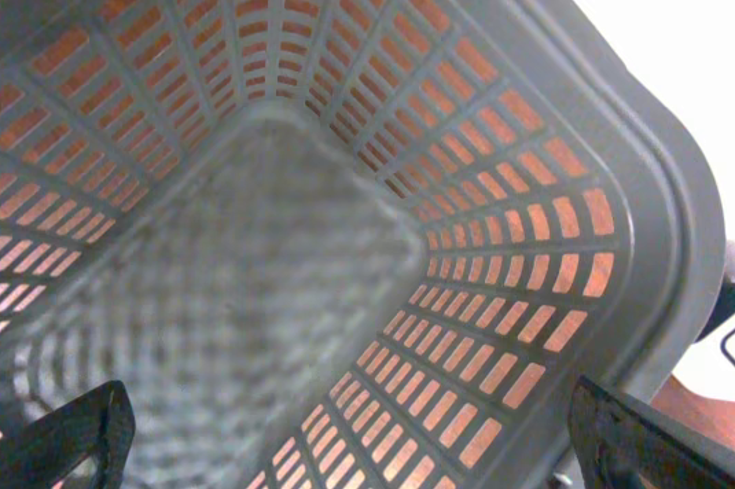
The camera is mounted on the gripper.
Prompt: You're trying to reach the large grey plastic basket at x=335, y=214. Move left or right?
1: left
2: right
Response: 1: left

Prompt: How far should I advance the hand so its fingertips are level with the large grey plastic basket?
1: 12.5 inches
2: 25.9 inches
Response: 1: 12.5 inches

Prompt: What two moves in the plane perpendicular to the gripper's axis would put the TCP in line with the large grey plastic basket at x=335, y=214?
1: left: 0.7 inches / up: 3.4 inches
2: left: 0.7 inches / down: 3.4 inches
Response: 2: left: 0.7 inches / down: 3.4 inches

